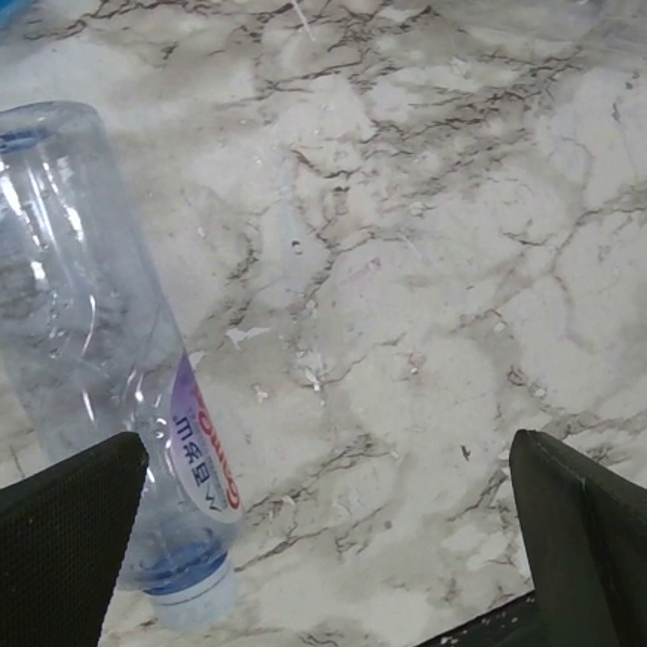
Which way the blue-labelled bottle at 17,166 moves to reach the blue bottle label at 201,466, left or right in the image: right.
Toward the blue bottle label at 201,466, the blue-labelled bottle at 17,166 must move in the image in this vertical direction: down.
